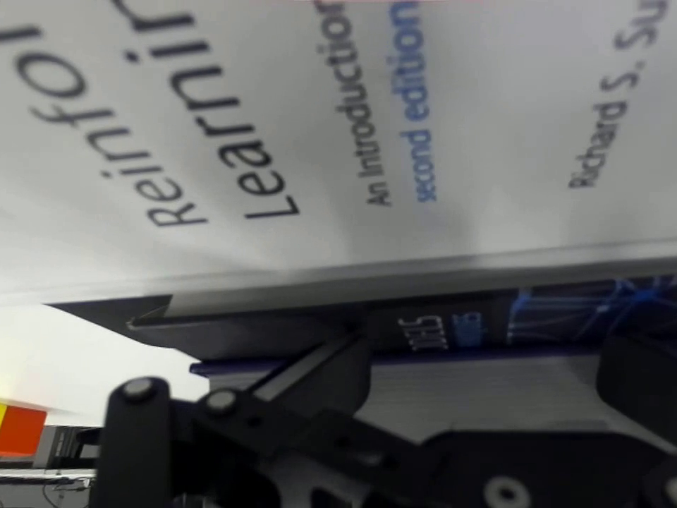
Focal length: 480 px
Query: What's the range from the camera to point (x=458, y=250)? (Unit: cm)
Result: 10.6 cm
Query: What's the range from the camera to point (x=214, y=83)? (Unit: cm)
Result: 6.8 cm
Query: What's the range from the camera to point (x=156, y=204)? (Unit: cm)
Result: 9.5 cm
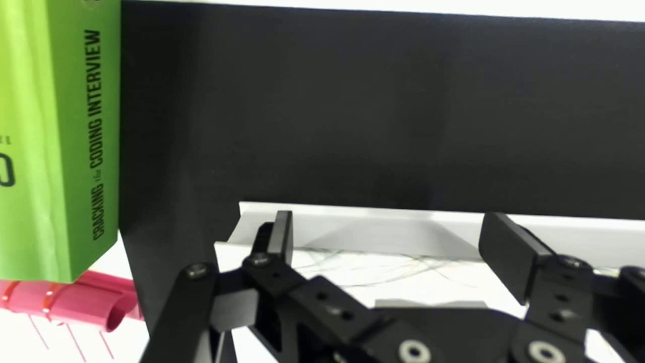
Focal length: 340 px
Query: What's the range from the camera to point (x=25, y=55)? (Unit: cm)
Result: 13.5 cm
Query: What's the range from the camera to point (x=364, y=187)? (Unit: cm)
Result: 19.2 cm
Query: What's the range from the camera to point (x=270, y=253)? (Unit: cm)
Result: 12.0 cm
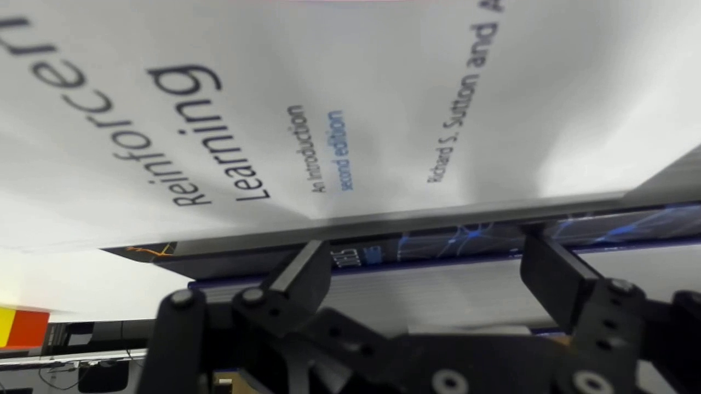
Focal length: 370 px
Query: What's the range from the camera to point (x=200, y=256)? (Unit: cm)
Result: 15.7 cm
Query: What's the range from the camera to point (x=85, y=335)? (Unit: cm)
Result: 235.9 cm
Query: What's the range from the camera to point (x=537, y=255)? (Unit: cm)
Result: 14.4 cm
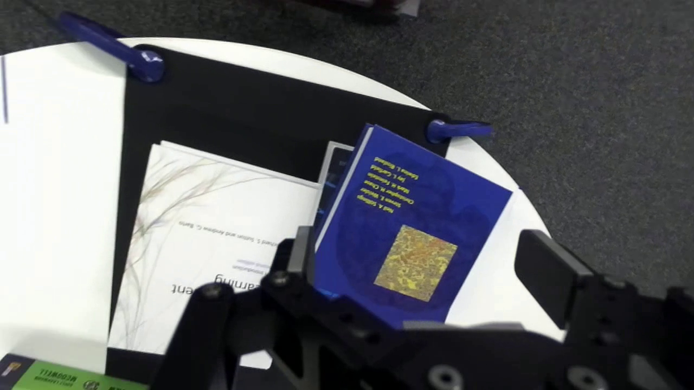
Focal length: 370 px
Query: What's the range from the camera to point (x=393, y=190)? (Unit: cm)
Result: 38.3 cm
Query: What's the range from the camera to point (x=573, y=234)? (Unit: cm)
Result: 148.0 cm
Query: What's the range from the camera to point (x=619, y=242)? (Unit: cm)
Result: 154.4 cm
